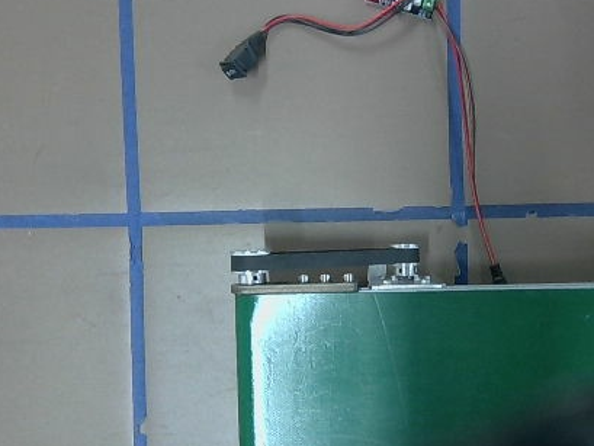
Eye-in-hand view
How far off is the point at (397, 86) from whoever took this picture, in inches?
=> 19.1 inches
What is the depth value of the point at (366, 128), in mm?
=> 490 millimetres
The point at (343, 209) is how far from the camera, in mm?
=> 493 millimetres
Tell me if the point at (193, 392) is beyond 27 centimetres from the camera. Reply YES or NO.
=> YES
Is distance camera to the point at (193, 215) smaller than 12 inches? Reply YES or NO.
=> NO
